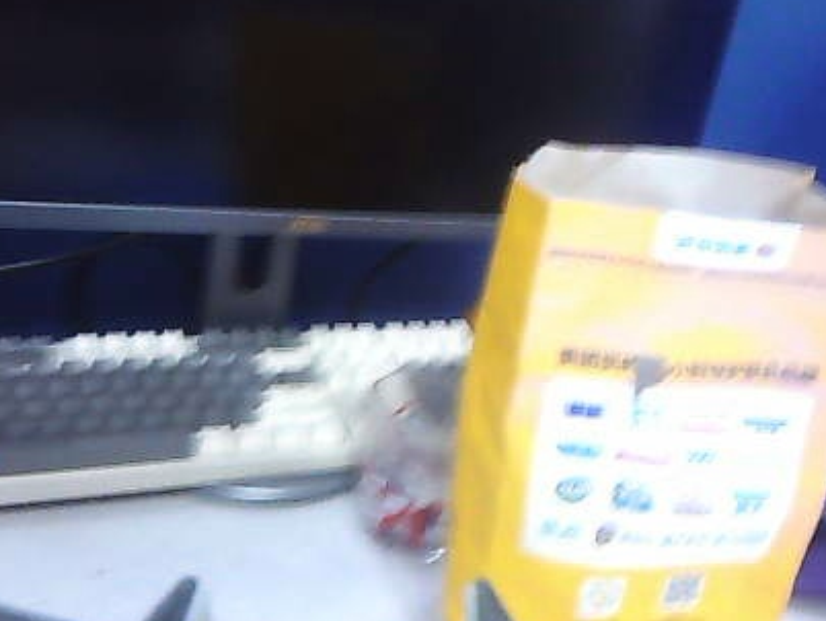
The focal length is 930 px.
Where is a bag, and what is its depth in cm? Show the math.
Location: (666, 445)
Edges: (460, 393), (825, 491)
Apparent size = √((825 - 460)² + (491 - 393)²) = 378 px
True size ≈ 16.9 cm
Depth = focal length × true size / apparent size = 930 × 16.9 / 378 = 41.6 cm
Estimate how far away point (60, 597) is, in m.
0.487
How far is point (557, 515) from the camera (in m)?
0.410
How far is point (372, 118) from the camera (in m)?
0.592
